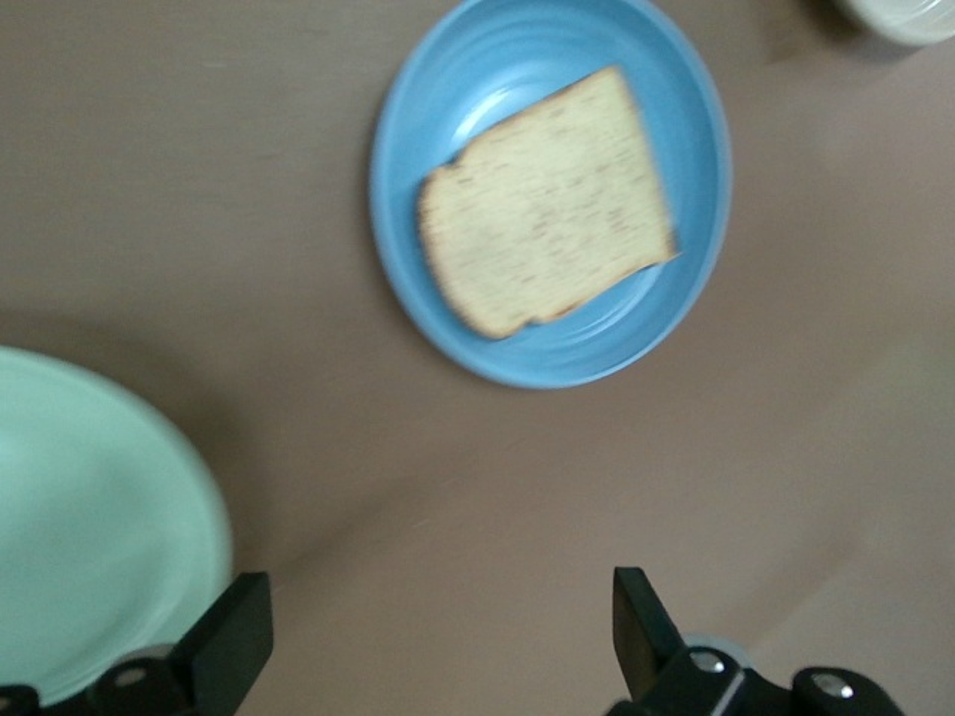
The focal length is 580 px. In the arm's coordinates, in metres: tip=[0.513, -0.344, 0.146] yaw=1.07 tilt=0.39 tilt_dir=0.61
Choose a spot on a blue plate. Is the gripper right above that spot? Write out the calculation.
Blue plate: at (496, 55)
Where the gripper would land: (361, 415)
Error right in the picture ≈ 0.076 m
Error up in the picture ≈ 0.175 m
Picture right, in the arm's axes = (cos(yaw), sin(yaw)) = (cos(1.07), sin(1.07)) = (0.480, 0.877)
Picture up, in the arm's axes = (-sin(yaw), cos(yaw)) = (-0.877, 0.480)
Move = error right × picture right + error up × picture up = 0.076 × (0.480, 0.877) + 0.175 × (-0.877, 0.480) = (-0.117, 0.151) m
Goal = tip + move = (0.513, -0.344) + (-0.117, 0.151) = (0.396, -0.193) m
Distance to move = √((-0.117)² + 0.151²) = 0.191 m
Lined up (within 0.02 m)? 0.191 ≥ 0.02, so no
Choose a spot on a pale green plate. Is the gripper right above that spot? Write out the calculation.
Pale green plate: at (117, 551)
Where the gripper would land: (361, 415)
Error right in the picture ≈ -0.118 m
Error up in the picture ≈ -0.046 m
Picture right, in the arm's axes = (cos(yaw), sin(yaw)) = (cos(1.07), sin(1.07)) = (0.480, 0.877)
Picture up, in the arm's axes = (-sin(yaw), cos(yaw)) = (-0.877, 0.480)
Move = error right × picture right + error up × picture up = -0.118 × (0.480, 0.877) + (-0.046) × (-0.877, 0.480) = (-0.016, -0.126) m
Goal = tip + move = (0.513, -0.344) + (-0.016, -0.126) = (0.497, -0.470) m
Distance to move = √((-0.016)² + (-0.126)²) = 0.127 m
Lined up (within 0.02 m)? 0.127 ≥ 0.02, so no
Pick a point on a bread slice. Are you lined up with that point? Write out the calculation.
Bread slice: at (548, 209)
Where the gripper would land: (361, 415)
Error right in the picture ≈ 0.099 m
Error up in the picture ≈ 0.102 m
Picture right, in the arm's axes = (cos(yaw), sin(yaw)) = (cos(1.07), sin(1.07)) = (0.480, 0.877)
Picture up, in the arm's axes = (-sin(yaw), cos(yaw)) = (-0.877, 0.480)
Move = error right × picture right + error up × picture up = 0.099 × (0.480, 0.877) + 0.102 × (-0.877, 0.480) = (-0.042, 0.136) m
Goal = tip + move = (0.513, -0.344) + (-0.042, 0.136) = (0.471, -0.208) m
Distance to move = √((-0.042)² + 0.136²) = 0.142 m
Lined up (within 0.02 m)? 0.142 ≥ 0.02, so no
